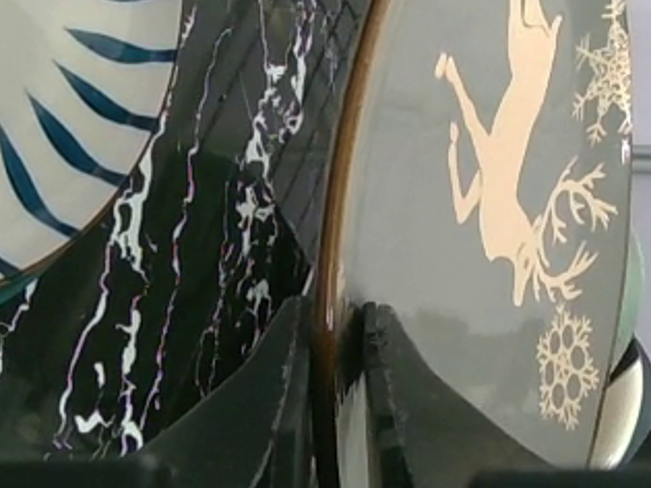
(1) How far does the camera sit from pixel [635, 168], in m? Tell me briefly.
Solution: From the lens, pixel [635, 168] is about 0.996 m away.
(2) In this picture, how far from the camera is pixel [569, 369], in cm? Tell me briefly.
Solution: Seen from the camera, pixel [569, 369] lies at a depth of 25.5 cm.
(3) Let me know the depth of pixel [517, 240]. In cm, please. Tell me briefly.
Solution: Pixel [517, 240] is at a depth of 22.7 cm.
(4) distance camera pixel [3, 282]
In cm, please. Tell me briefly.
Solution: The distance between the lens and pixel [3, 282] is 25.8 cm.
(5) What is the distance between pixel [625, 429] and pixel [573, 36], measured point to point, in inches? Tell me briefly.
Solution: The segment joining pixel [625, 429] and pixel [573, 36] has a length of 12.2 in.
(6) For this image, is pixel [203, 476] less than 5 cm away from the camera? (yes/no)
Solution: No
